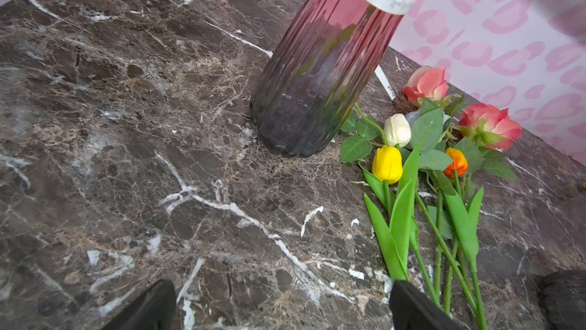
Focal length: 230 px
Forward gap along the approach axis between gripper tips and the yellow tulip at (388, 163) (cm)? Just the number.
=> 18.5
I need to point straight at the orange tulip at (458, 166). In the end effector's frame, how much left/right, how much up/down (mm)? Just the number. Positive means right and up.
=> [+250, -63]
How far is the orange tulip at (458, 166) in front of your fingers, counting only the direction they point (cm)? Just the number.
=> 22.3
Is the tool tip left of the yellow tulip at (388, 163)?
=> yep
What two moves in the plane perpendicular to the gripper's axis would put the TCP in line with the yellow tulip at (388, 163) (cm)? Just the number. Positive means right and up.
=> [+12.9, -3.9]
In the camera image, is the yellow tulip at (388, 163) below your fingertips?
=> nope
